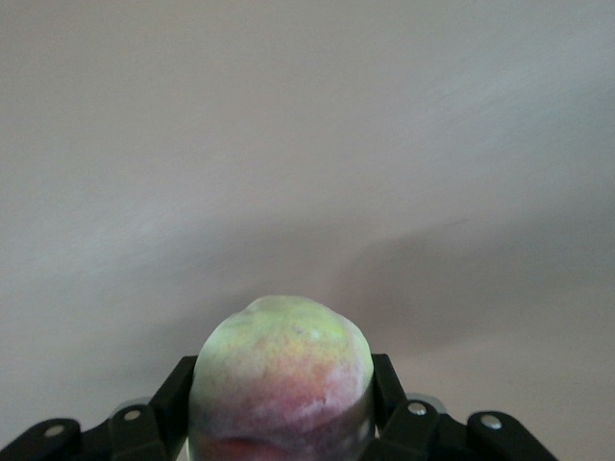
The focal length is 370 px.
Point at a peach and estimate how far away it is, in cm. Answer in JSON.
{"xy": [281, 393], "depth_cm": 11.6}
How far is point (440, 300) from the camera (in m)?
0.24
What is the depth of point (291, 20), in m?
0.23
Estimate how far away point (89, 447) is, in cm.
10.3
